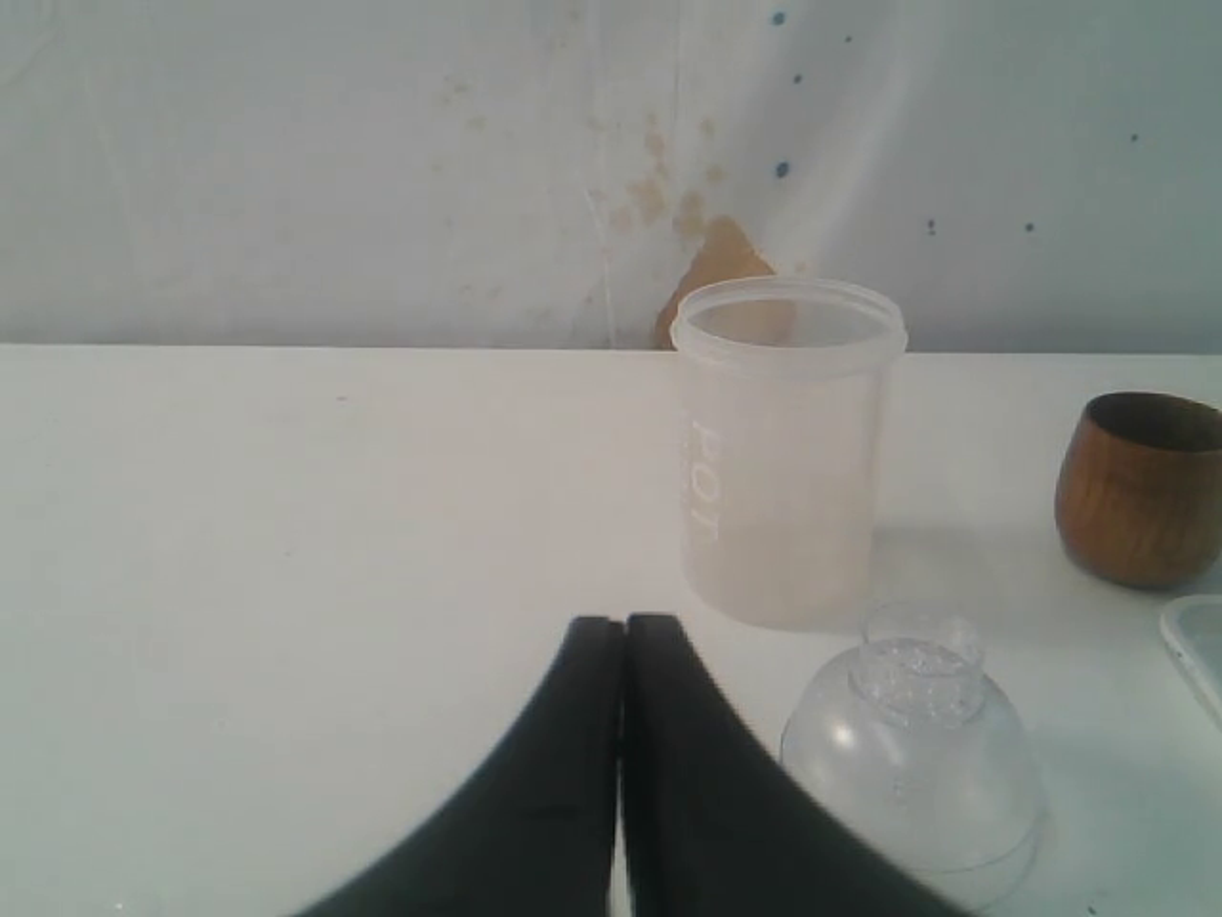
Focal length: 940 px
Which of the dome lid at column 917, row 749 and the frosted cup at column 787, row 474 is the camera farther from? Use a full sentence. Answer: Of the dome lid at column 917, row 749 and the frosted cup at column 787, row 474, the one farther from the camera is the frosted cup.
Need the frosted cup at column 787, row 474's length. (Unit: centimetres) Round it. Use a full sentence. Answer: Based on the photo, the length of the frosted cup at column 787, row 474 is estimated at 16 centimetres.
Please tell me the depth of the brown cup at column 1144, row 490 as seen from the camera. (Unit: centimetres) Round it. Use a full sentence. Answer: The z-distance from the camera to the brown cup at column 1144, row 490 is 42 centimetres.
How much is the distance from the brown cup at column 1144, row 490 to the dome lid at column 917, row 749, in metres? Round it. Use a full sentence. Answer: The 3D distance between the brown cup at column 1144, row 490 and the dome lid at column 917, row 749 comes to 0.20 metres.
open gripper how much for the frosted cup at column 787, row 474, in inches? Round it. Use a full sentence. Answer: Measured across, the frosted cup at column 787, row 474 comes to 3 inches.
